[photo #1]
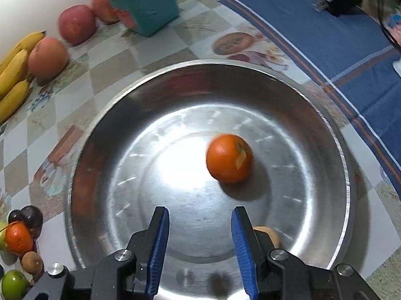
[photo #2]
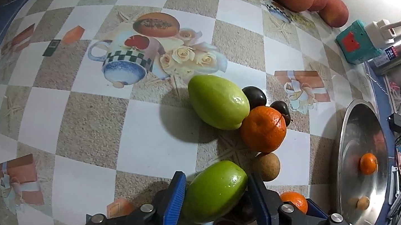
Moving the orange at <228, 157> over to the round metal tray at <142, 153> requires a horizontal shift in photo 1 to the left.
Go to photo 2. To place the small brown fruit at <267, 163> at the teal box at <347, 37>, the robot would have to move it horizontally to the right in the image.
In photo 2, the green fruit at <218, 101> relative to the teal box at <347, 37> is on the left.
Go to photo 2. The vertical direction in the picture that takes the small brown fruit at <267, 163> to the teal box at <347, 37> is up.
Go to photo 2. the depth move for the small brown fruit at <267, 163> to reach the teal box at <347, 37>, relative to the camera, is farther
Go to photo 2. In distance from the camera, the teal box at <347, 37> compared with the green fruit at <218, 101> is farther.
